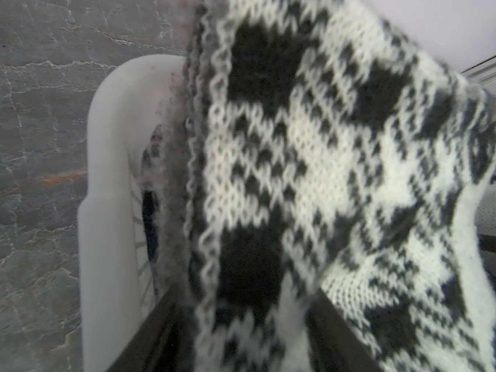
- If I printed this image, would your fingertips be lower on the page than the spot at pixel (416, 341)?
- No.
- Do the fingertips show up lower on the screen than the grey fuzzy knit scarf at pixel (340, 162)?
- Yes.
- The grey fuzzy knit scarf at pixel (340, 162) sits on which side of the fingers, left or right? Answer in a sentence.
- To line up with the grey fuzzy knit scarf at pixel (340, 162), the gripper must shift right.
